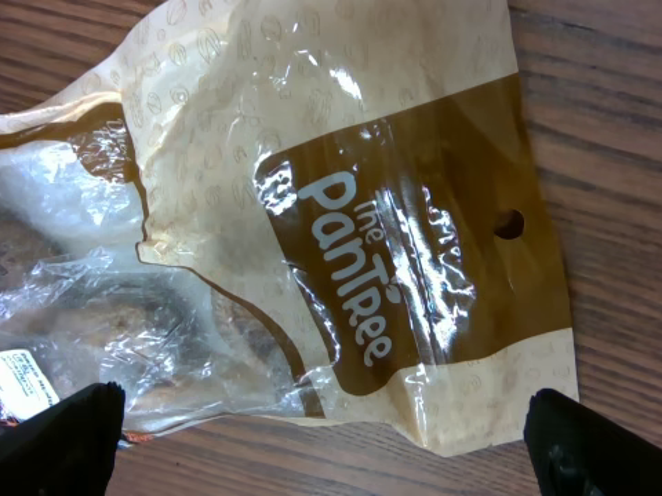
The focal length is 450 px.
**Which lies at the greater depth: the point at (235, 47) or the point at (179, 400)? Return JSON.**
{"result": "point at (179, 400)"}

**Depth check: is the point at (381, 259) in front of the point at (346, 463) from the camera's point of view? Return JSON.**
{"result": true}

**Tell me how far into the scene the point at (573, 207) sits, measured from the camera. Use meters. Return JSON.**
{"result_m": 0.114}

